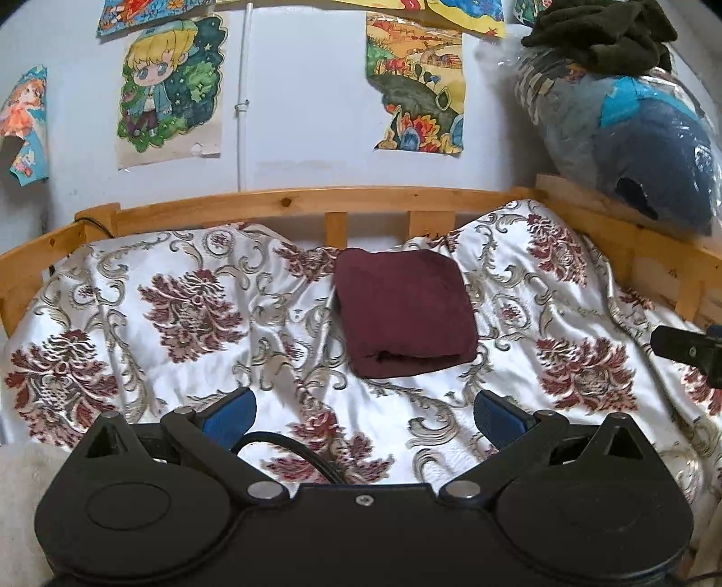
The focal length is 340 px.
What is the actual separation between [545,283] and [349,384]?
395 mm

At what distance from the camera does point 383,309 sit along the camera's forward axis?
46.4 centimetres

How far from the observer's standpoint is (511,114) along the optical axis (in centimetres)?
75.1

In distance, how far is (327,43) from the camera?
58.5 cm

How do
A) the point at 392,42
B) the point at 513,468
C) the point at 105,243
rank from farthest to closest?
the point at 392,42, the point at 105,243, the point at 513,468

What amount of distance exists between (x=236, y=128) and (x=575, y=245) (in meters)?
0.774

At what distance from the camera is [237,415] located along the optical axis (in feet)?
0.394

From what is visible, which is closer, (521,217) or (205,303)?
(205,303)

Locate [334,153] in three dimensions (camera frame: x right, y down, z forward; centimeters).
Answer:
(-7.1, -35.4, 70.0)

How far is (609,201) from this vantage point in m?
0.580

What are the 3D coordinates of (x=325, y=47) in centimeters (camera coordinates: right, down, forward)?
(-9.2, -59.4, 58.9)

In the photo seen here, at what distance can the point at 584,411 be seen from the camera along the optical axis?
336mm

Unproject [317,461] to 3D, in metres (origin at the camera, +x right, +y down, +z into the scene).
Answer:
(-0.044, 0.136, 0.285)

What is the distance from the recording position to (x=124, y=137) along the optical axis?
536mm

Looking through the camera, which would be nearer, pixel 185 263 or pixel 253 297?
pixel 185 263

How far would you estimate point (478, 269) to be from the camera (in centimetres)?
61.8

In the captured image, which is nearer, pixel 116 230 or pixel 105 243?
pixel 105 243

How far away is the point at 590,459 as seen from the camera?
6.2 cm

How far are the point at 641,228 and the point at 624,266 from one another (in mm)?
95

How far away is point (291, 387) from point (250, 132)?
56.6 centimetres

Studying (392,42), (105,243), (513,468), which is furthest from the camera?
(392,42)

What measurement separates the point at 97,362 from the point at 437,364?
42.2cm

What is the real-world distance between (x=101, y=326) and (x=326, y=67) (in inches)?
26.67
